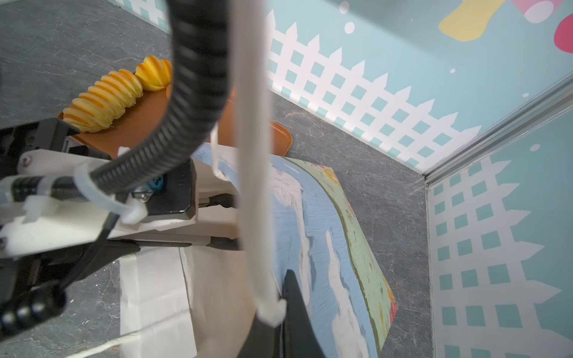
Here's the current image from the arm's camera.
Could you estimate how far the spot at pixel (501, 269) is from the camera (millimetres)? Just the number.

341

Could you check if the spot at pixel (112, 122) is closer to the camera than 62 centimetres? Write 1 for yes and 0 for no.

1

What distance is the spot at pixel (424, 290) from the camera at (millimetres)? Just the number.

387

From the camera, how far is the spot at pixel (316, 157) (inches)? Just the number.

19.1

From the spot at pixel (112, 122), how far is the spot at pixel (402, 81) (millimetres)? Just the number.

614

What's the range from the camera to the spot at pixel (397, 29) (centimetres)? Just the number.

40.3

